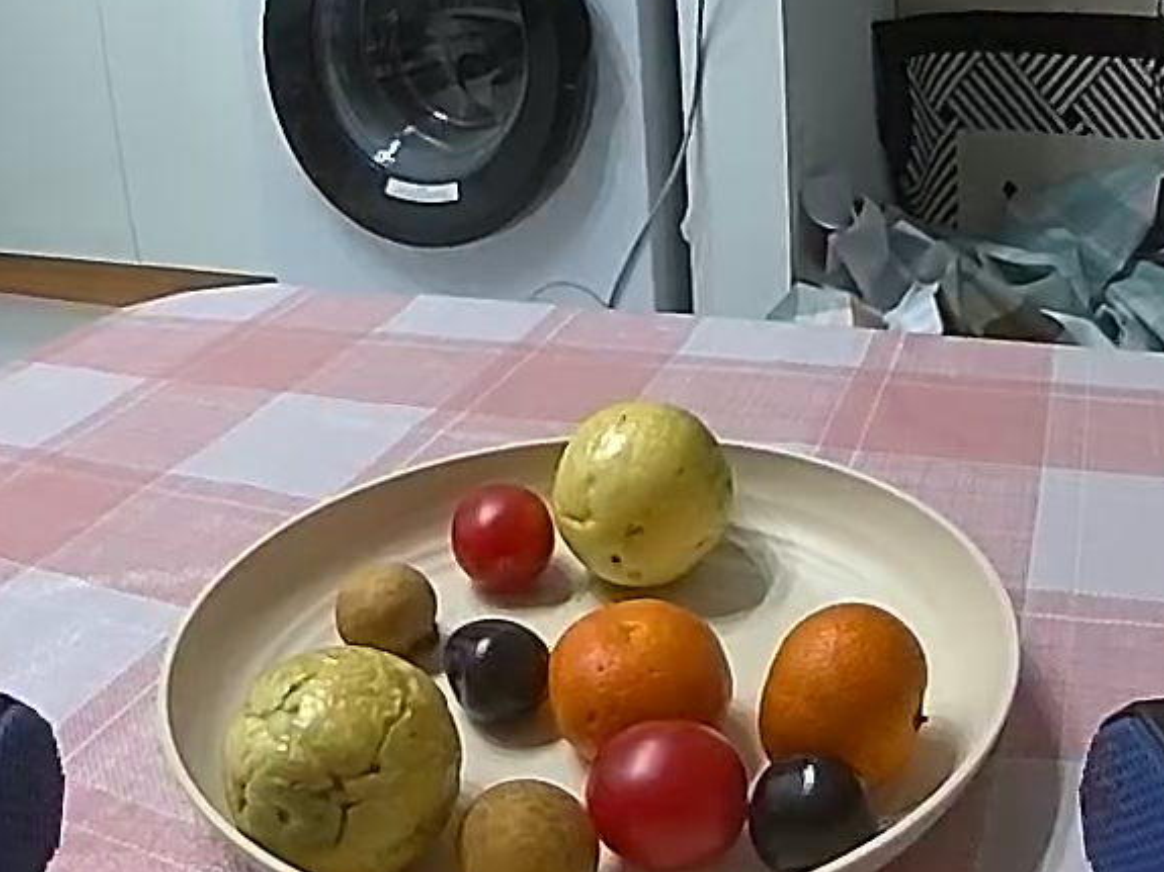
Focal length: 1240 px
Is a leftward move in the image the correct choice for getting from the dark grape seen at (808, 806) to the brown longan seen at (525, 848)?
yes
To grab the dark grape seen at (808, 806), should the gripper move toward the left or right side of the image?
right
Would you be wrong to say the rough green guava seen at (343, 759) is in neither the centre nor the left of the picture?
yes
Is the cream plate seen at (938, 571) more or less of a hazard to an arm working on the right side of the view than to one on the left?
more
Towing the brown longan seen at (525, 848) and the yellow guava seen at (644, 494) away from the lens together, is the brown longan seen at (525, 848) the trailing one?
yes
